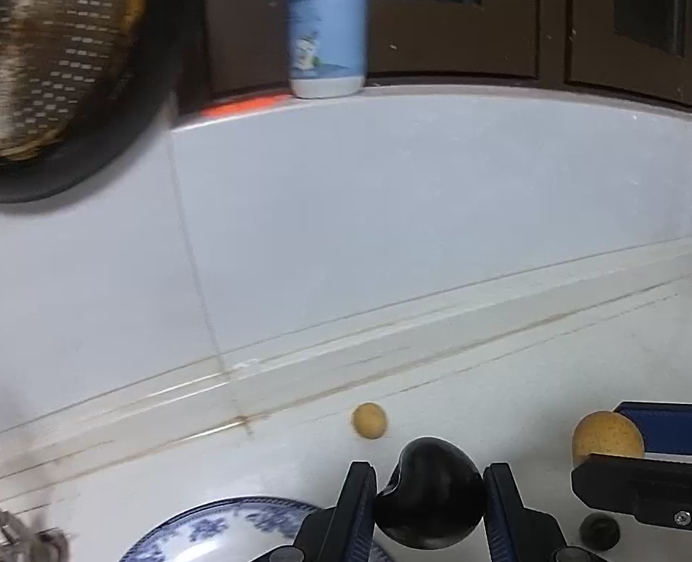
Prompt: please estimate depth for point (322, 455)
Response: Approx. 329 millimetres.

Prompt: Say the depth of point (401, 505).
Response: Approx. 100 millimetres.

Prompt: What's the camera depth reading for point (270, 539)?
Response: Approx. 255 millimetres.

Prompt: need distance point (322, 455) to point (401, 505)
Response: Approx. 244 millimetres.

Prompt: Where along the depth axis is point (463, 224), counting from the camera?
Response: Approx. 393 millimetres.

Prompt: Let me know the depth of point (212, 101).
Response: Approx. 341 millimetres.

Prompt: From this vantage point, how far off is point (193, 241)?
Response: Approx. 318 millimetres.

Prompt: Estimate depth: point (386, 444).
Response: Approx. 331 millimetres.

